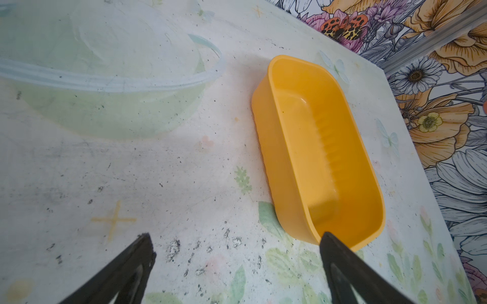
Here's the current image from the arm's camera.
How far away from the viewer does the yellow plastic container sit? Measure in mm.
305
